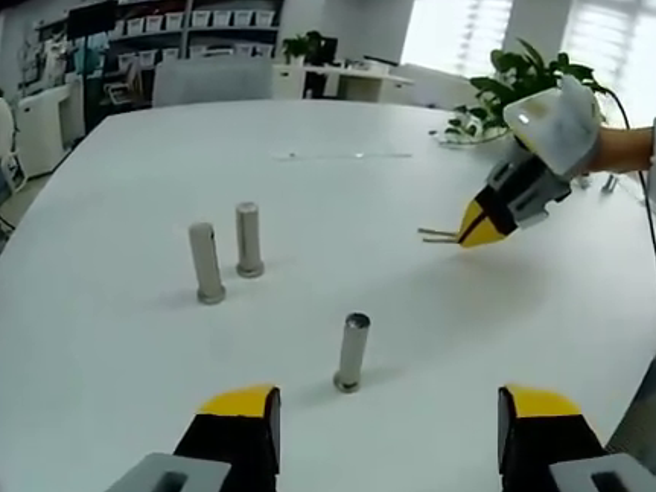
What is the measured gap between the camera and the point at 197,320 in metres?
0.239

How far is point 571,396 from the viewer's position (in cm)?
18.7

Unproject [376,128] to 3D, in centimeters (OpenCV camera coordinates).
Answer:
(12.3, -31.3, 81.4)

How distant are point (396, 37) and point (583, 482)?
4931 mm

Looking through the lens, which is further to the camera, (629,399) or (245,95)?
(245,95)

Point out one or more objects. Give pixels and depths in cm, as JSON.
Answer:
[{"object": "single pin", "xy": [355, 352], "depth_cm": 18.0}]

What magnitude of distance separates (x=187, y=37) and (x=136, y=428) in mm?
5316

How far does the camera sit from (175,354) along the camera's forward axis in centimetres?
21.0

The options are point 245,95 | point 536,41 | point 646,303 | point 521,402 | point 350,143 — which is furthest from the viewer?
point 536,41

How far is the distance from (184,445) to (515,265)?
38.2 cm

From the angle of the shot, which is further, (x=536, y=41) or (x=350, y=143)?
(x=536, y=41)

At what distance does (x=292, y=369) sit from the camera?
0.213 meters

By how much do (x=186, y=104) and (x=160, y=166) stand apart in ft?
2.048

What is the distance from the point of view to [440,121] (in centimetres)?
107.9

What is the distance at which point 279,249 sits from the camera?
1.079 feet

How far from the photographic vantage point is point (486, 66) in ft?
8.547

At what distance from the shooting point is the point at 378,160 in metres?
0.591

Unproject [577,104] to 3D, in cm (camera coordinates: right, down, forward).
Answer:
(17.4, -10.6, 16.4)
